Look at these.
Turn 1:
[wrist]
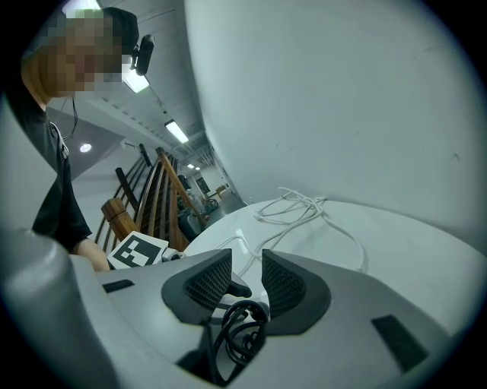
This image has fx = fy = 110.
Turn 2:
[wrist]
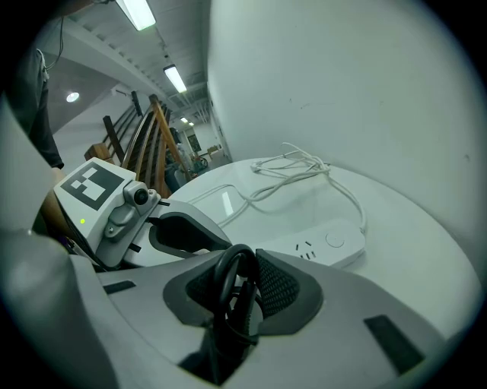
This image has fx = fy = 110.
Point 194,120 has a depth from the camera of 3.3 m.
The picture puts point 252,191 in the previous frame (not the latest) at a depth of 1.4 m.
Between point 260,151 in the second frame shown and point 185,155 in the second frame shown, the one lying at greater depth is point 185,155 in the second frame shown.
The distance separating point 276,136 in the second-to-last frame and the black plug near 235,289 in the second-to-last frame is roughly 0.5 m.
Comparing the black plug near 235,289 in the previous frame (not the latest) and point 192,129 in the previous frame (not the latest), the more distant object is point 192,129 in the previous frame (not the latest).
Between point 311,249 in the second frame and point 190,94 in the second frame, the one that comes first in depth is point 311,249 in the second frame.
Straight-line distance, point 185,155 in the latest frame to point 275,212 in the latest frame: 3.3 m.
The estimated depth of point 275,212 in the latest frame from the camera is 0.2 m.
